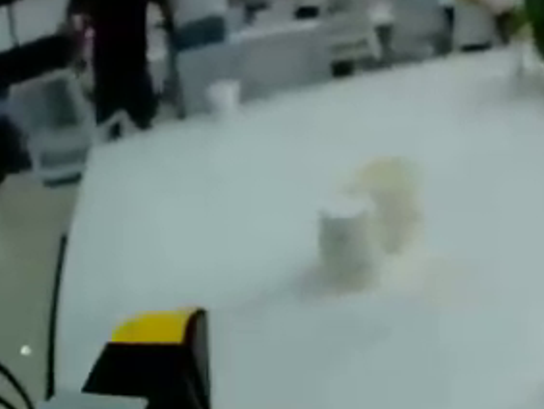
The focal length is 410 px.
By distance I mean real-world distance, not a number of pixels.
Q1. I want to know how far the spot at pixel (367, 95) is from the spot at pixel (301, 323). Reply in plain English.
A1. The distance separating the spot at pixel (367, 95) and the spot at pixel (301, 323) is roughly 75.5 centimetres.

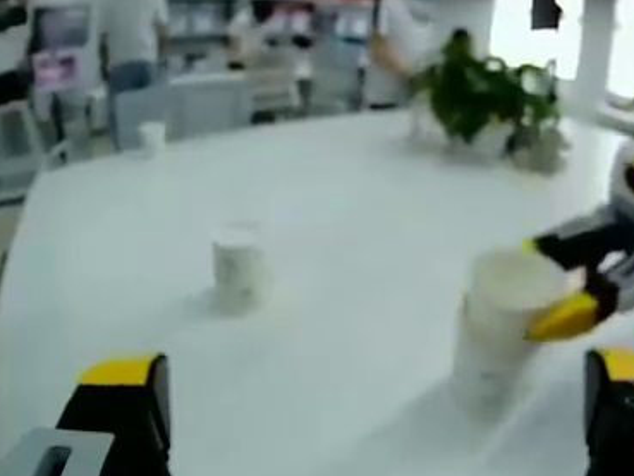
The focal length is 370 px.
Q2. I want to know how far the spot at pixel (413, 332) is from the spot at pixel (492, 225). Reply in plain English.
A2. The distance separating the spot at pixel (413, 332) and the spot at pixel (492, 225) is roughly 30.2 centimetres.

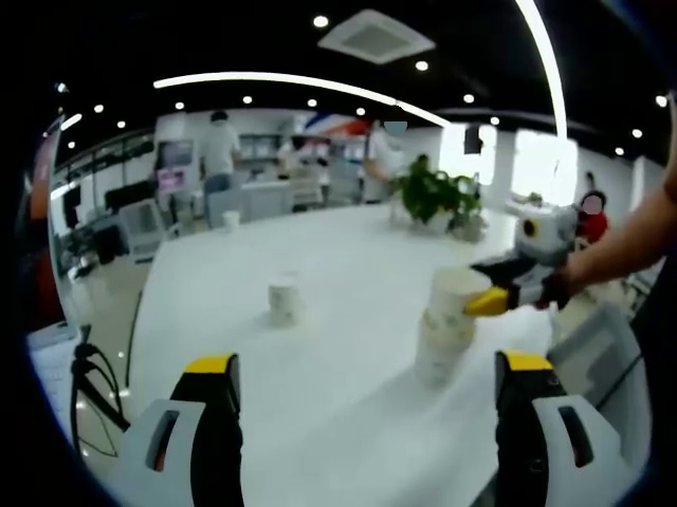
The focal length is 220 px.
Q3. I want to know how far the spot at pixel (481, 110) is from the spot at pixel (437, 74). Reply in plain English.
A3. The distance separating the spot at pixel (481, 110) and the spot at pixel (437, 74) is roughly 143.3 centimetres.

